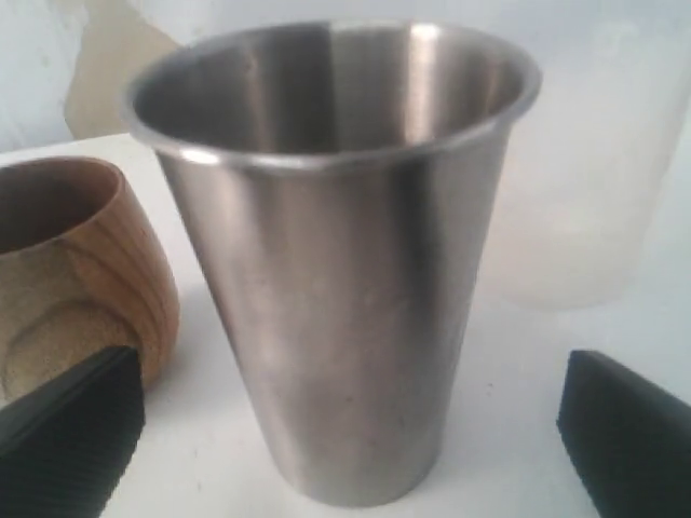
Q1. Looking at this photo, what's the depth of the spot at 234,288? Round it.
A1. approximately 12 cm

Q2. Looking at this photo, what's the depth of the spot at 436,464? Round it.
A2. approximately 18 cm

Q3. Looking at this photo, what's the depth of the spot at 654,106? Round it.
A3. approximately 19 cm

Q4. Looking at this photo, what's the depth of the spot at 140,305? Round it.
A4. approximately 18 cm

